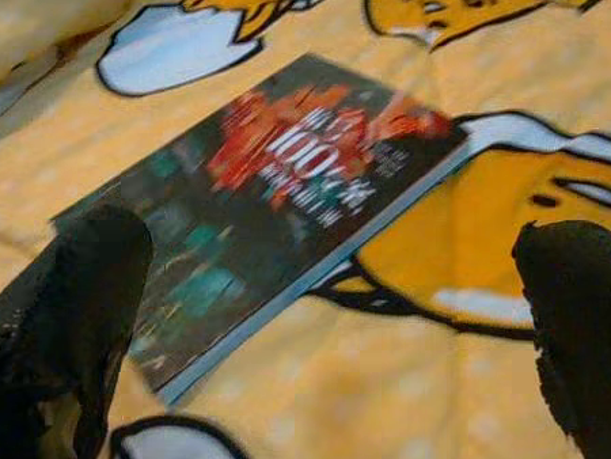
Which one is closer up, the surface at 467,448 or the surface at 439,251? surface at 467,448
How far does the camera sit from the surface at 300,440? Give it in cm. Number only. 21.9
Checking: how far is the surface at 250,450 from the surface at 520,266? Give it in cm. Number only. 15.3
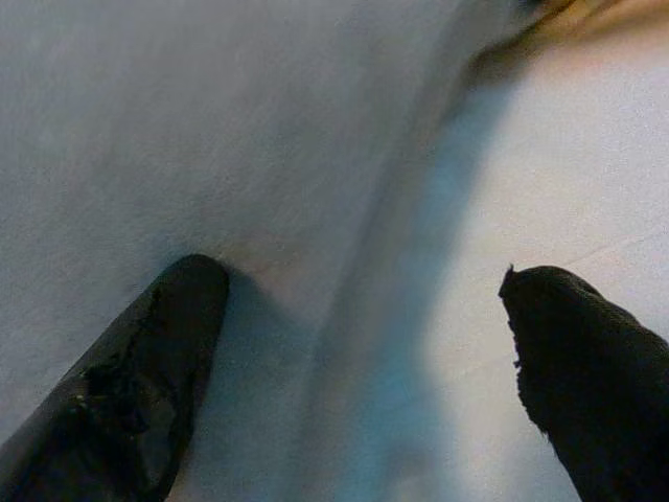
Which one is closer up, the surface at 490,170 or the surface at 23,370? surface at 23,370
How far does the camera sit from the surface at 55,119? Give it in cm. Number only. 9.8
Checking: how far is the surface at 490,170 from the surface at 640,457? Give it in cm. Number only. 16.9
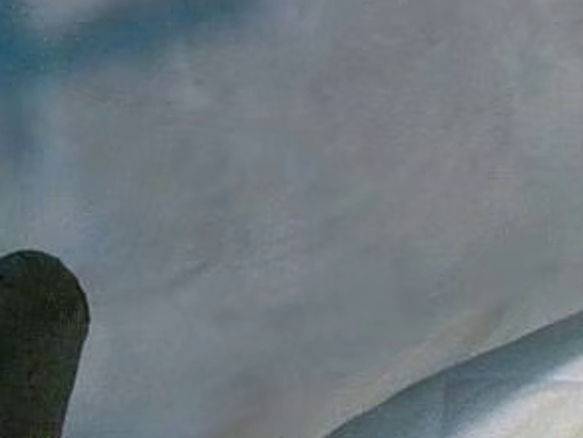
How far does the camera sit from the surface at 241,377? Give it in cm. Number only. 27.8
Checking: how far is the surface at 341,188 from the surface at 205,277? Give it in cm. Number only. 5.5
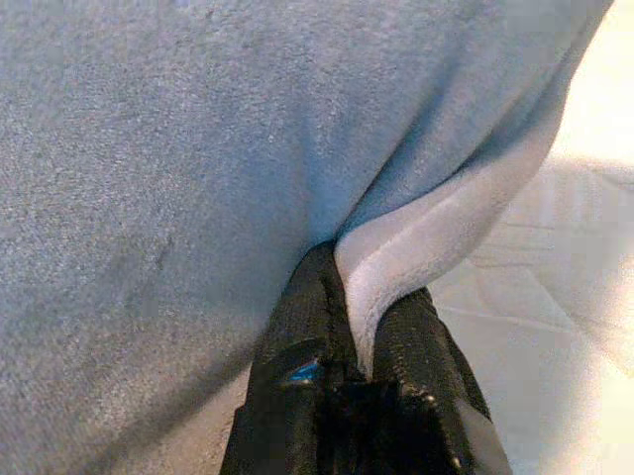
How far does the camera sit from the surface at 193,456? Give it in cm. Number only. 7.6
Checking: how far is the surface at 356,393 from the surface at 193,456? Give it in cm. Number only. 3.7
